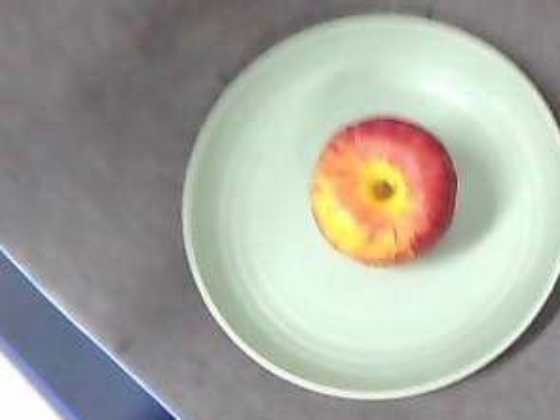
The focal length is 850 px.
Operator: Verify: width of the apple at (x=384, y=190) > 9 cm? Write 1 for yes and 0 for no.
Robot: 0
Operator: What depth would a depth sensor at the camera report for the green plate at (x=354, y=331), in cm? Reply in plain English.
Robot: Maybe 43.8 cm.
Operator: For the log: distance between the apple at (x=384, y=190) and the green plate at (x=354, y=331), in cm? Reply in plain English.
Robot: The distance is about 8.2 cm.
